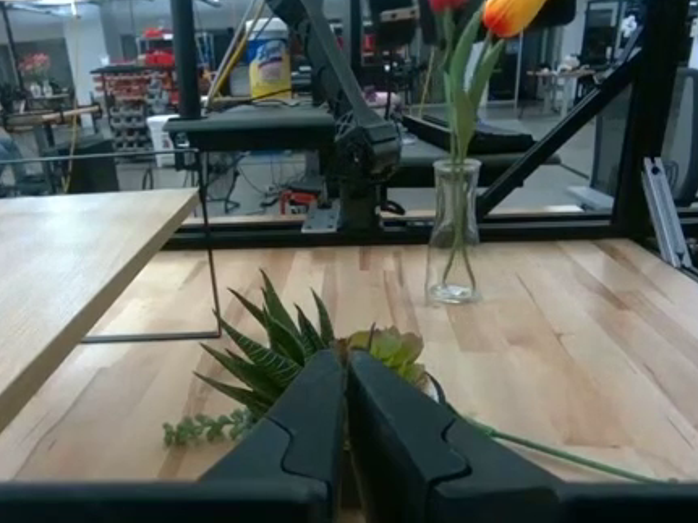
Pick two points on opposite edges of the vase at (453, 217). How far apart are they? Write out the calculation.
True span ≈ 15.4 cm
Endpoints: (452, 303), (454, 162)
Span in the image = √((454 − 452)² + (303 − 162)²) = 141 px
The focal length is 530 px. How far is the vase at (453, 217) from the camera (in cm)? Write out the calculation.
Depth = focal length × true span / span in the image = 530 × 15.4 / 141 = 57.9 cm
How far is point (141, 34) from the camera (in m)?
3.82
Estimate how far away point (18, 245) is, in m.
0.35
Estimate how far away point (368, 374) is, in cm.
9.2
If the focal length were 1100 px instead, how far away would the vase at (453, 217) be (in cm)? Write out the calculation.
Depth = focal length × true span / span in the image = 1100 × 15.4 / 141 = 120.1 cm
